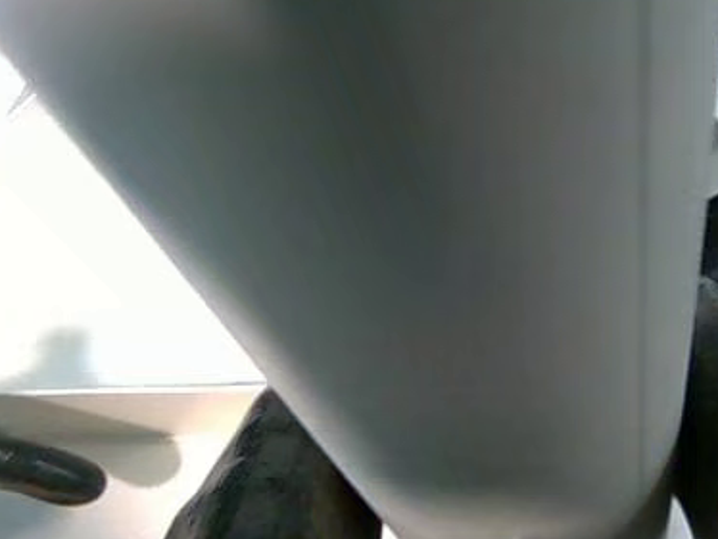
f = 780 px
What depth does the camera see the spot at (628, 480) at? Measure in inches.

Approximately 2.6 inches.

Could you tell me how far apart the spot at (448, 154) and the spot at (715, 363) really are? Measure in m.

Close to 0.034 metres.

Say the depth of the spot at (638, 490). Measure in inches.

Estimated at 2.7 inches.

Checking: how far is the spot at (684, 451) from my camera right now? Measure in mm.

Somewhere near 69 millimetres.

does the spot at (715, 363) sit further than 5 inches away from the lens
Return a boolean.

false

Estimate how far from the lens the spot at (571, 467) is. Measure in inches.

It's about 2.5 inches away.

